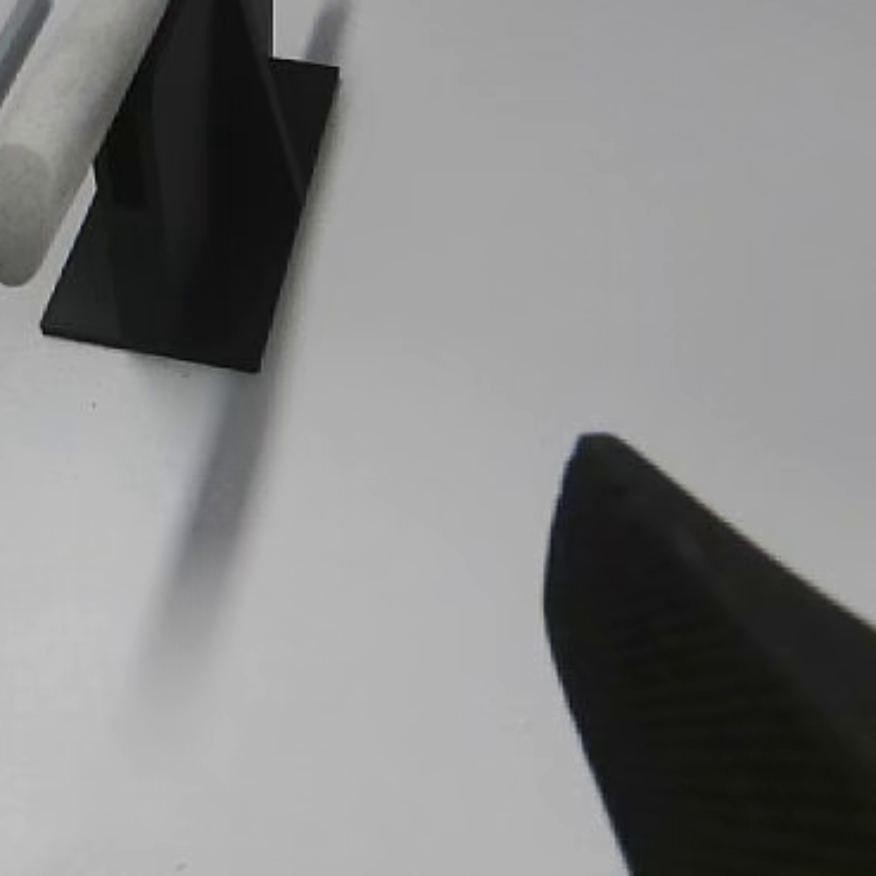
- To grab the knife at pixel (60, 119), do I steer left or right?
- Left.
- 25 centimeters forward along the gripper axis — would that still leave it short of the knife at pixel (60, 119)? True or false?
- False.
